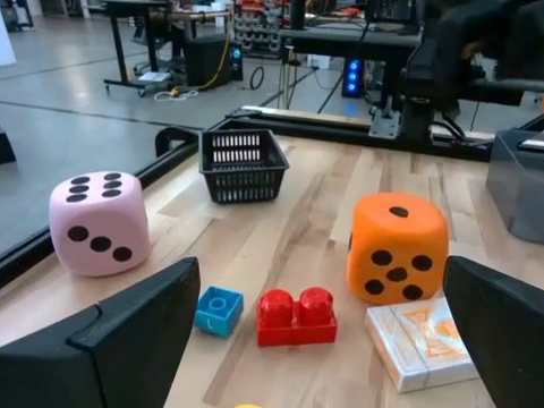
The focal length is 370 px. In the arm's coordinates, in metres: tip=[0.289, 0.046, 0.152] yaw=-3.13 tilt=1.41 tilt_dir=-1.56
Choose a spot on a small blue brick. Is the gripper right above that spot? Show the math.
Small blue brick: at (219, 309)
Where the gripper would land: below the image
Gap right in the image ≈ -0.066 m
Gap up in the image ≈ 0.132 m
Image right, in the arm's axes = (cos(yaw), sin(yaw)) = (cos(-3.13), sin(-3.13)) = (-1.000, -0.012)
Image up, in the arm's axes = (-sin(yaw), cos(yaw)) = (0.012, -1.000)
Move = gap right * image right + gap up * image up = -0.066 * (-1.000, -0.012) + 0.132 * (0.012, -1.000) = (0.068, -0.131) m
Target = tip + move = (0.289, 0.046) + (0.068, -0.131) = (0.357, -0.085) m
Length of the move = sqrt(0.068^2 + (-0.131)^2) = 0.148 m
Lined up (within 0.02 m)? 0.148 >= 0.02, so no
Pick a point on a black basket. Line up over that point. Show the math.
Black basket: at (241, 171)
Where the gripper would land: below the image
Gap right in the image ≈ -0.073 m
Gap up in the image ≈ 0.335 m
Image right, in the arm's axes = (cos(yaw), sin(yaw)) = (cos(-3.13), sin(-3.13)) = (-1.000, -0.012)
Image up, in the arm's axes = (-sin(yaw), cos(yaw)) = (0.012, -1.000)
Move = gap right * image right + gap up * image up = -0.073 * (-1.000, -0.012) + 0.335 * (0.012, -1.000) = (0.077, -0.334) m
Target = tip + move = (0.289, 0.046) + (0.077, -0.334) = (0.366, -0.288) m
Length of the move = sqrt(0.077^2 + (-0.334)^2) = 0.343 m
Lined up already (within 0.02 m)? 0.343 >= 0.02, so no
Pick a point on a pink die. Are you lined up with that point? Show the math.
Pink die: at (99, 220)
Where the gripper would land: below the image
Gap right in the image ≈ -0.182 m
Gap up in the image ≈ 0.191 m
Image right, in the arm's axes = (cos(yaw), sin(yaw)) = (cos(-3.13), sin(-3.13)) = (-1.000, -0.012)
Image up, in the arm's axes = (-sin(yaw), cos(yaw)) = (0.012, -1.000)
Move = gap right * image right + gap up * image up = -0.182 * (-1.000, -0.012) + 0.191 * (0.012, -1.000) = (0.184, -0.189) m
Target = tip + move = (0.289, 0.046) + (0.184, -0.189) = (0.473, -0.143) m
Length of the move = sqrt(0.184^2 + (-0.189)^2) = 0.264 m
Lined up (within 0.02 m)? 0.264 >= 0.02, so no
